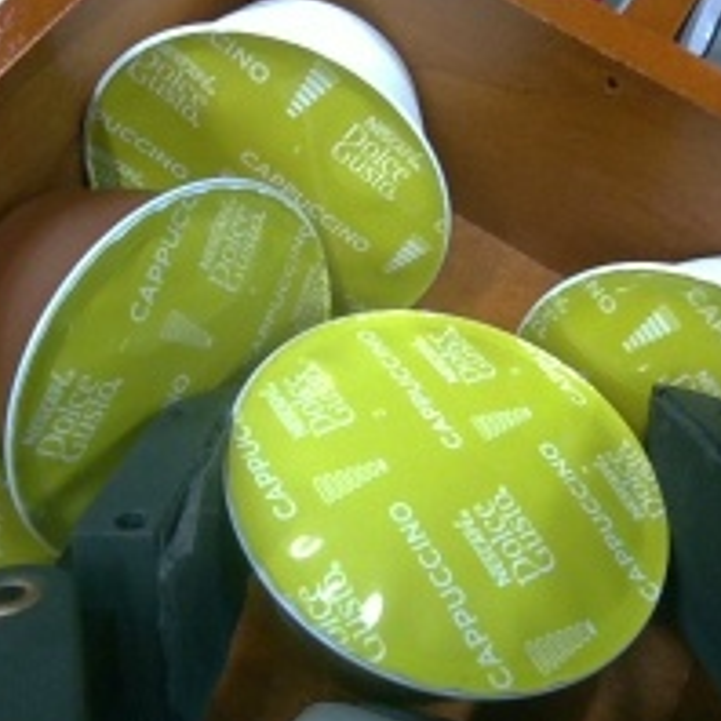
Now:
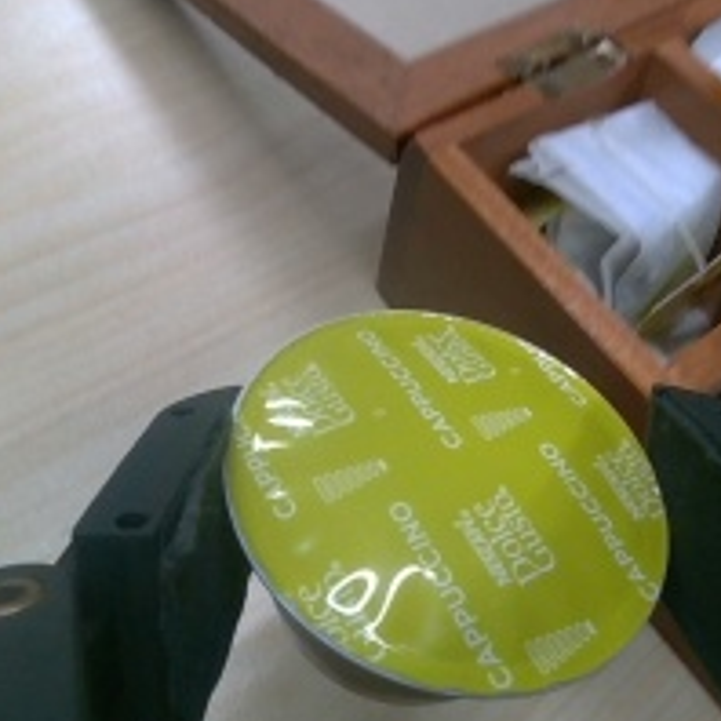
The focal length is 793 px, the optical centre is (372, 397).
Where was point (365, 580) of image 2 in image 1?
moved
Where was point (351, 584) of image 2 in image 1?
moved
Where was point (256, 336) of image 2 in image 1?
out of view
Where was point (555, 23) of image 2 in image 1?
out of view
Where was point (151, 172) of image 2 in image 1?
out of view
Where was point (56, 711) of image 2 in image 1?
on the gripper
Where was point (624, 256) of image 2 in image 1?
out of view
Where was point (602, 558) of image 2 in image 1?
moved
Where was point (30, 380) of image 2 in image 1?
out of view
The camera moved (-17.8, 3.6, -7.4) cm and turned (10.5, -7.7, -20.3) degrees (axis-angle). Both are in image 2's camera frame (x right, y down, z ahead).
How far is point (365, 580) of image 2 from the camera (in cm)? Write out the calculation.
Match in image 1: it moved, so can't triangulate
Depth by eye ~ 8.2 cm
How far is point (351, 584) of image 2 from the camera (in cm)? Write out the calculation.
Match in image 1: it moved, so can't triangulate
Depth by eye ~ 8.2 cm
